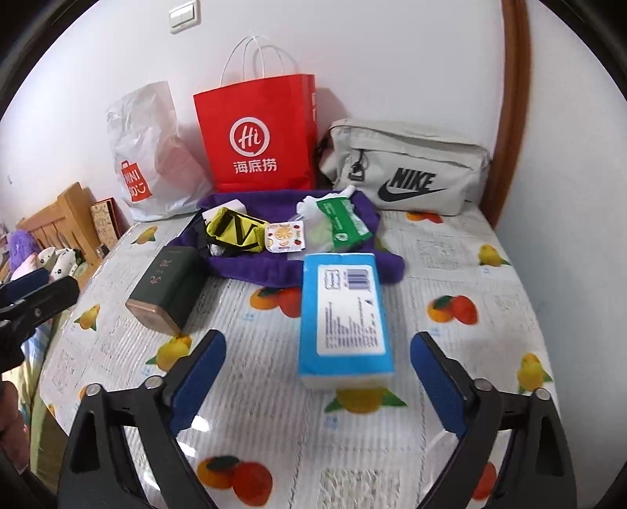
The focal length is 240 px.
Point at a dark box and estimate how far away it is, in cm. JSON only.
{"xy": [162, 301], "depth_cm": 25.6}
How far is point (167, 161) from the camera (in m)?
0.400
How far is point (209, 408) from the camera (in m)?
0.220
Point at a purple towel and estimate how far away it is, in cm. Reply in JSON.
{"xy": [266, 269], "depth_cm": 33.1}
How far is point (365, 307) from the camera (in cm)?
24.7
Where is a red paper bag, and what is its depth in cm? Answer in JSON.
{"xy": [258, 126], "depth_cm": 39.7}
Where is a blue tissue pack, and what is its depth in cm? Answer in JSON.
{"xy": [345, 351], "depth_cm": 21.4}
